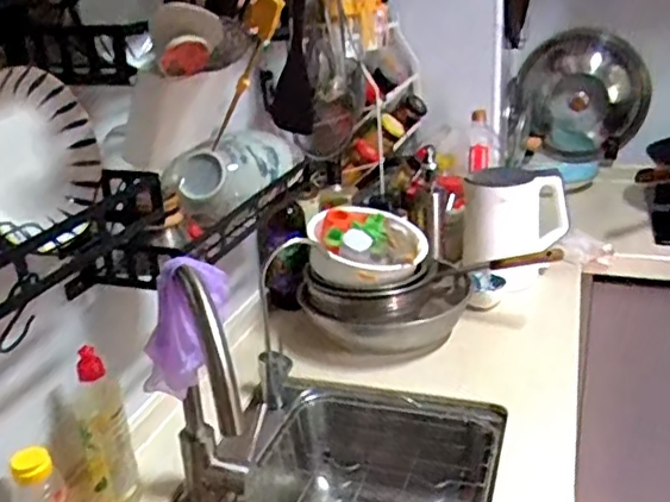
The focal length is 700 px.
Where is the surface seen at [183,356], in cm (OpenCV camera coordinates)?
(-15.8, 11.0, 72.9)

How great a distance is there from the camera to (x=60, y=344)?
2.749ft

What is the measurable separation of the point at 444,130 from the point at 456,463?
0.841 m

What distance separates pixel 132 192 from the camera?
2.495 ft

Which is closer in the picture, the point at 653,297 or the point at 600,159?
the point at 653,297

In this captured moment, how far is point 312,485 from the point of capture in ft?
3.489

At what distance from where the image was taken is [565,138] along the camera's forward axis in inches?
79.25

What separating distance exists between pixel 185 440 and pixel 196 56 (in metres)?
0.475

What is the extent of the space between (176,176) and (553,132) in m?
1.348

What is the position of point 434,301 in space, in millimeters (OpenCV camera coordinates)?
(199, 101, 1396)

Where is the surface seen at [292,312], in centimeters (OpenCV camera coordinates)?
(-8.1, 11.6, 132.8)

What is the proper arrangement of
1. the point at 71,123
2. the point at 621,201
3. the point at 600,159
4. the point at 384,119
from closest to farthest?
the point at 71,123 → the point at 384,119 → the point at 621,201 → the point at 600,159

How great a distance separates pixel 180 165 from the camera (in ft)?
2.965

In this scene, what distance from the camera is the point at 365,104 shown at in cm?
132.7

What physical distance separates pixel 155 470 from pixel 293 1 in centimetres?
78.3

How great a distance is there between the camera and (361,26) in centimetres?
142.0

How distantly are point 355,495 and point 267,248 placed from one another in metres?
0.503

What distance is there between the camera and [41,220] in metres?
0.699

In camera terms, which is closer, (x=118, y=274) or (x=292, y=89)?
(x=118, y=274)

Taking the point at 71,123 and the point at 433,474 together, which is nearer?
the point at 71,123

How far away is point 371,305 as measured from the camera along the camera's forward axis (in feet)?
3.863

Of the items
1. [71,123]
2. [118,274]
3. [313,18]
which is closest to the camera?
[71,123]

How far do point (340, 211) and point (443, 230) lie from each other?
290 mm
